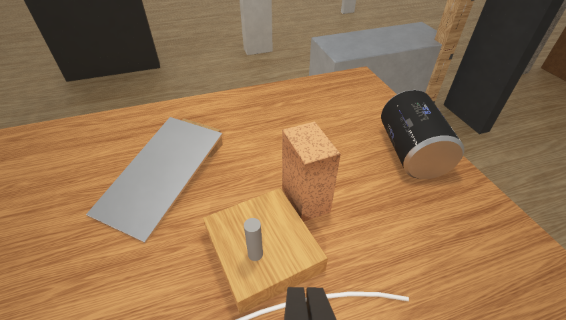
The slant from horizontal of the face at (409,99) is 18°.
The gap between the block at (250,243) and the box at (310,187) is 0.3 inches.
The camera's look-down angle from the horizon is 44°.
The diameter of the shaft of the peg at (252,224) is 0.6 inches.
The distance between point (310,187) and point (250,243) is 3.5 inches.
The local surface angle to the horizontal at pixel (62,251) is 0°.
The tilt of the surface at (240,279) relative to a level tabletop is 0°.
